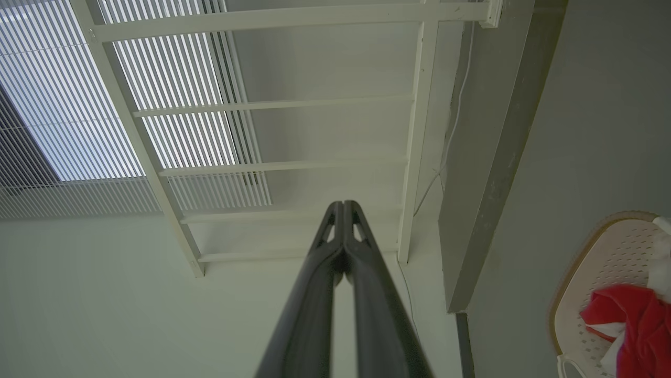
- Can you tell how far pixel column 311, row 129 is from the camera, in cm?
- About 101.4 centimeters
- What's the distance between pixel column 220, row 30 and pixel column 607, row 270, in cm?
- About 89.3 centimeters
- Which sits further from the lens, pixel column 442, row 176 or pixel column 607, row 270?
- Pixel column 442, row 176
- Estimate depth: pixel column 520, row 158. (in cm)
- About 66.0 centimeters
- Which sits in front relative to the camera, pixel column 220, row 30 or pixel column 250, row 122?
- Pixel column 220, row 30
- I need to know if pixel column 519, row 317 is closer than 200 centimeters to the camera.
- Yep
- Roughly how far is pixel column 311, row 129 from pixel column 520, row 158 in the actual scene, in cm?
- About 69.5 centimeters
